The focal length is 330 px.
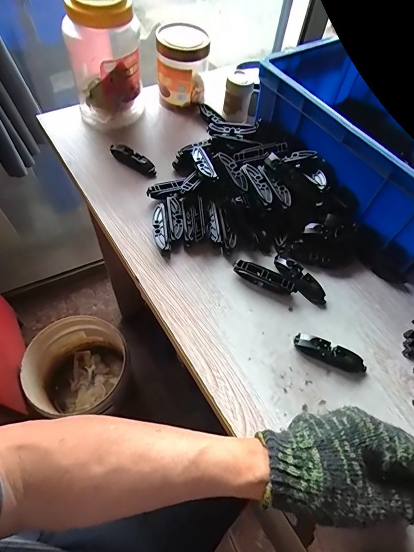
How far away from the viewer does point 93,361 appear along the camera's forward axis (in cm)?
106.4

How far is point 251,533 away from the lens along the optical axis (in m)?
0.898

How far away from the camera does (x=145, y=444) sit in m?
0.282

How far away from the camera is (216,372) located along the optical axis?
1.164 feet

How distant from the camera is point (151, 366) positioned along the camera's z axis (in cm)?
102.6

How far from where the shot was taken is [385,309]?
1.361ft

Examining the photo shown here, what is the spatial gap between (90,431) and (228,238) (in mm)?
270

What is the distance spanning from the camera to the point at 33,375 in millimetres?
912

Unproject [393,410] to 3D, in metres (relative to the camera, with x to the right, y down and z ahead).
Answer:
(0.198, 0.143, 0.350)

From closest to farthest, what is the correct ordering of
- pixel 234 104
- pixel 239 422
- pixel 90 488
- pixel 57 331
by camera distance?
pixel 90 488 → pixel 239 422 → pixel 234 104 → pixel 57 331

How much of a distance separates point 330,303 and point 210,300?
0.493ft

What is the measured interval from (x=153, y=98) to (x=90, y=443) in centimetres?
59.1

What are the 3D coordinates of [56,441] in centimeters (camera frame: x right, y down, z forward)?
(-12.7, 13.9, 27.8)

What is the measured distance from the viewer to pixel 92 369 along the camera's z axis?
1016 millimetres

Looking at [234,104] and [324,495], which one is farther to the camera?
[234,104]

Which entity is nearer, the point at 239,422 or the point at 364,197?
the point at 239,422

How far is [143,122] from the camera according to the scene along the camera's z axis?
581 millimetres

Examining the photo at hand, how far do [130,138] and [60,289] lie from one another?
768 millimetres

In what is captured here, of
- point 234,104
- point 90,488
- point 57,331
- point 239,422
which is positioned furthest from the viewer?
point 57,331

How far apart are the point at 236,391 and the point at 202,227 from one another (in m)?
0.203

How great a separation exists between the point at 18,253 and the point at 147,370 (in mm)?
692

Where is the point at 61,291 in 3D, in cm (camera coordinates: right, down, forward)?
(-51.6, 5.4, 117.0)

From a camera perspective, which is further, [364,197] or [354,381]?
[364,197]
